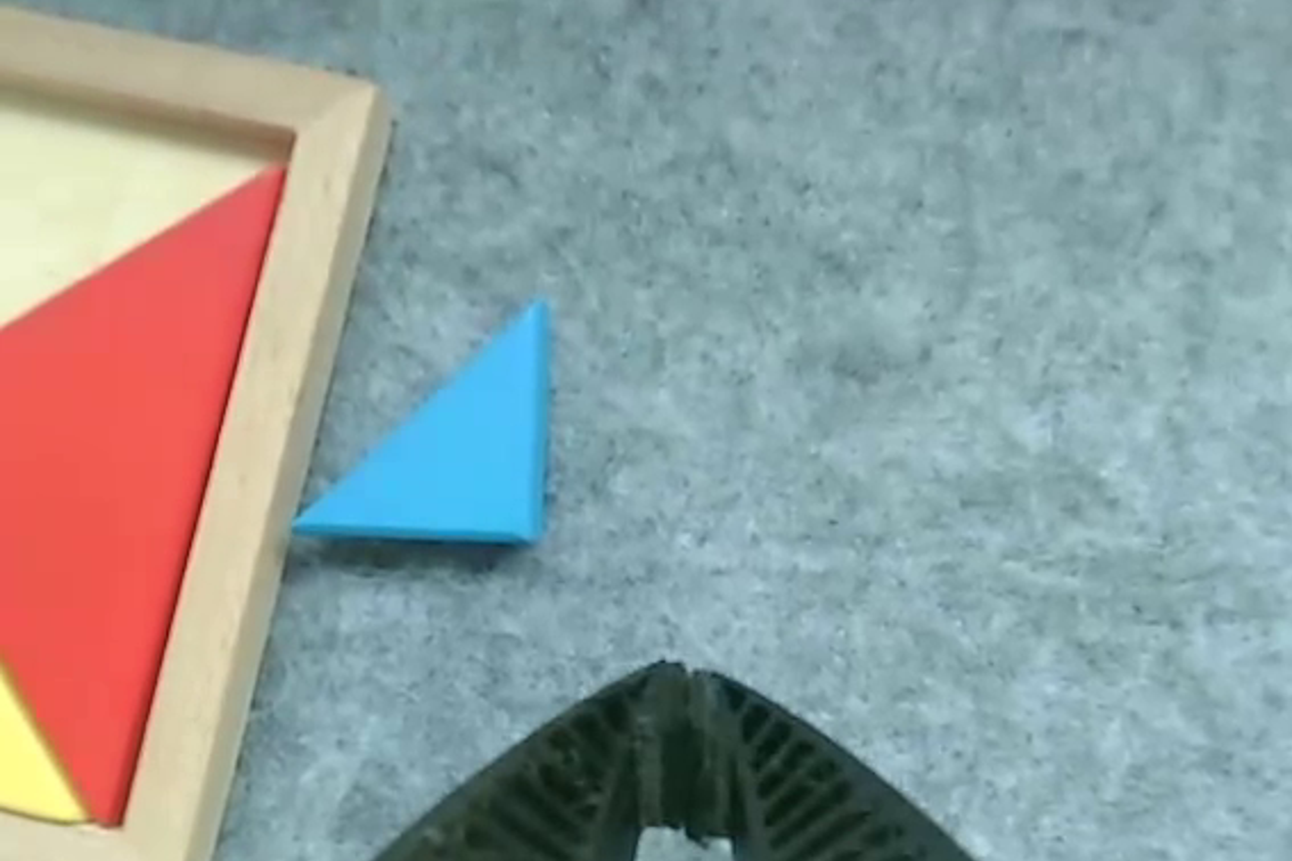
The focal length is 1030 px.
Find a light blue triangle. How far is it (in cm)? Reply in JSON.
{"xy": [459, 474], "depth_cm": 14.5}
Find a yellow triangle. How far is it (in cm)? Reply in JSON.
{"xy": [33, 782], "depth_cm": 14.0}
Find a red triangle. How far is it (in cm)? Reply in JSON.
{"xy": [115, 372], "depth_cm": 14.4}
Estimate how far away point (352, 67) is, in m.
0.159
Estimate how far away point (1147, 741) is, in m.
0.150
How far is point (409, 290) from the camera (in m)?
0.156
